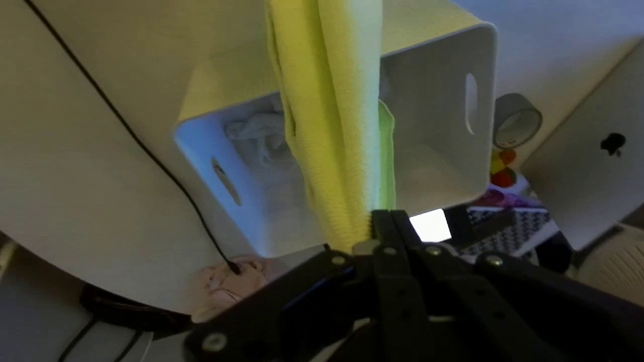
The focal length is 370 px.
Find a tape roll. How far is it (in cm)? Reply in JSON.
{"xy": [517, 114], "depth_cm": 64.3}
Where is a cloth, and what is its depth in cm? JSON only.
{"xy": [260, 128], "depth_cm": 58.8}
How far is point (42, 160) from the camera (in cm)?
61.9
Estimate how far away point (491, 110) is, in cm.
45.7
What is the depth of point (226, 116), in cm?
58.3
